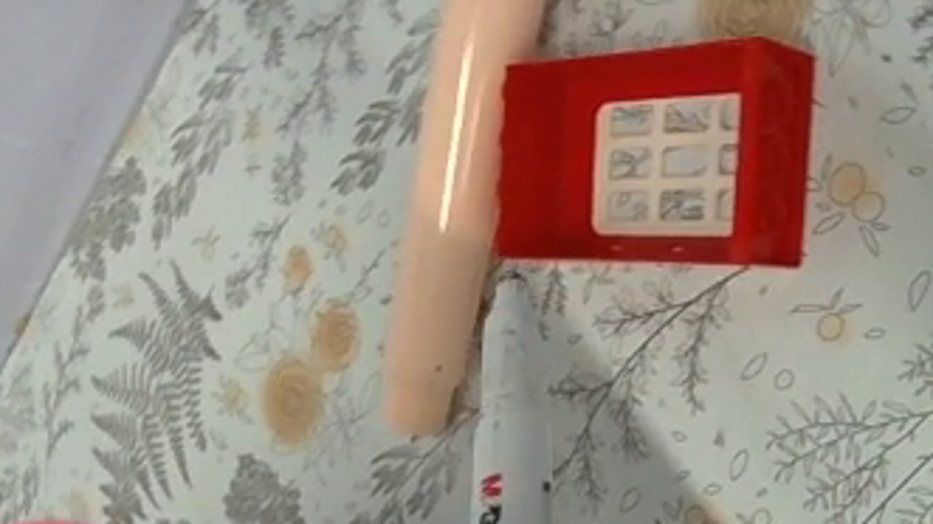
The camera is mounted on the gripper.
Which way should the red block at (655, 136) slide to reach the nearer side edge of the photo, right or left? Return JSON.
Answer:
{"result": "right"}
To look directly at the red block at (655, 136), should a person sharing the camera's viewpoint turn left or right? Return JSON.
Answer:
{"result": "right"}
